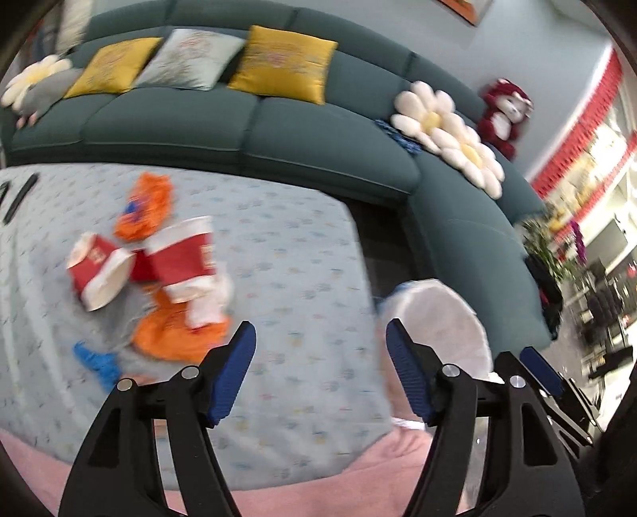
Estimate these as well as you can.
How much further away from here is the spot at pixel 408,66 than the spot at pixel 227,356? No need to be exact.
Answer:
Approximately 95 centimetres
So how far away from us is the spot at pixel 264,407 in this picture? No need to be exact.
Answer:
Approximately 24 centimetres
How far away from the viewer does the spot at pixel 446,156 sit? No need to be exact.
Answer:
Approximately 107 centimetres
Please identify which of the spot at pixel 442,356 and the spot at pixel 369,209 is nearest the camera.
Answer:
The spot at pixel 442,356
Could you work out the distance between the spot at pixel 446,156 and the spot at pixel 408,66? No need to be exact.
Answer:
Approximately 61 centimetres
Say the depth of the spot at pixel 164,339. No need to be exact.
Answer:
Approximately 23 centimetres
